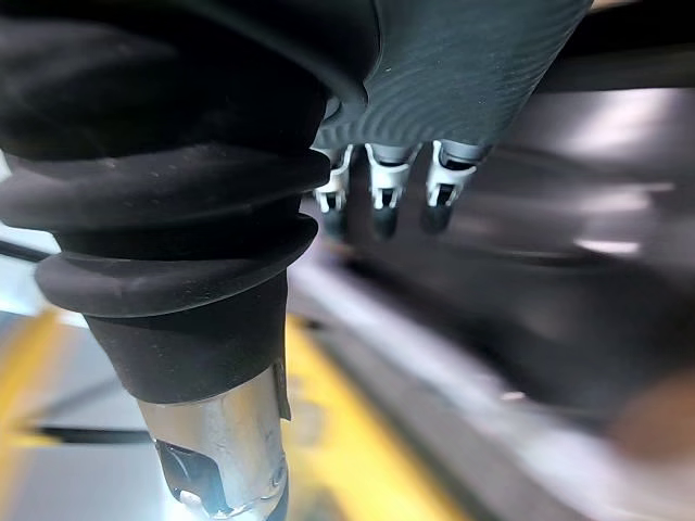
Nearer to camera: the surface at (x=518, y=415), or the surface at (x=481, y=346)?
The surface at (x=518, y=415).
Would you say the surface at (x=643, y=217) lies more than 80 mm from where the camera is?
Yes.
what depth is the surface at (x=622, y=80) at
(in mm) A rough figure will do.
141 mm.
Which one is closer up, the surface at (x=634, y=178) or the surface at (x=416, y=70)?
The surface at (x=416, y=70).
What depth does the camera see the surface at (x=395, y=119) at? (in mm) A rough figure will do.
88 mm.
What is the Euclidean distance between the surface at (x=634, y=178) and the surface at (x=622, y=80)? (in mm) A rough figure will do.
44 mm.
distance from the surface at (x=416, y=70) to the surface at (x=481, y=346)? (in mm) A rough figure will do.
151 mm.
